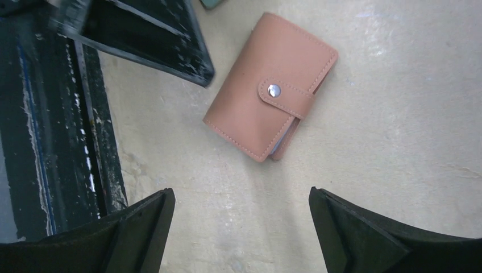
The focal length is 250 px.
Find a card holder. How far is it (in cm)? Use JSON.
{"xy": [263, 102], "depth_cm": 20.1}
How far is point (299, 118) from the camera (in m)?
0.199
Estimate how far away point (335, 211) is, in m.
0.108
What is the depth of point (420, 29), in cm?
19.5
